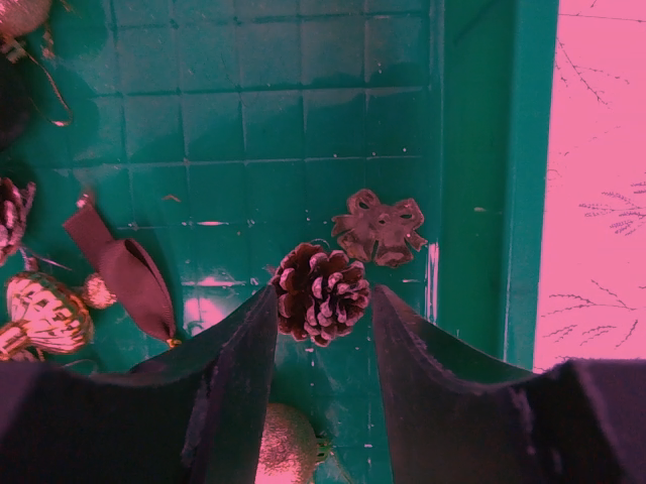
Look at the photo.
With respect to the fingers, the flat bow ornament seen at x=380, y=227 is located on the right.
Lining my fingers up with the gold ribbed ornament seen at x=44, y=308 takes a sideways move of 0.109 meters to the left.
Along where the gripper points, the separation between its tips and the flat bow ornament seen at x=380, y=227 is 0.032 meters.
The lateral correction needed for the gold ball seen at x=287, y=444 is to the left.
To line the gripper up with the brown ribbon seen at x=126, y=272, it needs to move 0.080 meters to the left.
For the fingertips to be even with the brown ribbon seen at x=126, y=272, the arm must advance 0.014 meters.
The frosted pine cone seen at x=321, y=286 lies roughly 0.004 meters from the fingertips.
